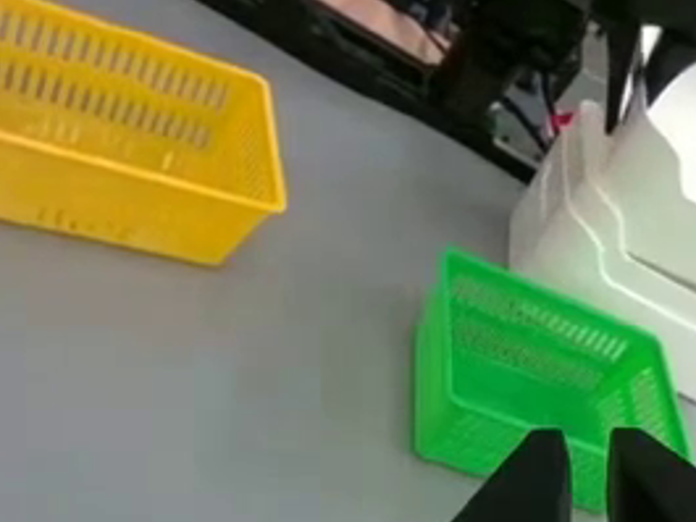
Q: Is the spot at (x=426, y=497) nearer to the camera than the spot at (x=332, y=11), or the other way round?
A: The spot at (x=426, y=497) sits closer.
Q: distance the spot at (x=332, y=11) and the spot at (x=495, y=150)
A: Estimated: 17.4 centimetres.
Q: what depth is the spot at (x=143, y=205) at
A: It's about 40.7 centimetres away.
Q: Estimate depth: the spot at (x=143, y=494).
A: 34.1 centimetres, roughly.
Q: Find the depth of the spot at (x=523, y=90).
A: About 66.5 centimetres from the camera.
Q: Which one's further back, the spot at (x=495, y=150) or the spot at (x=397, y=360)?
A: The spot at (x=495, y=150), I'd say.
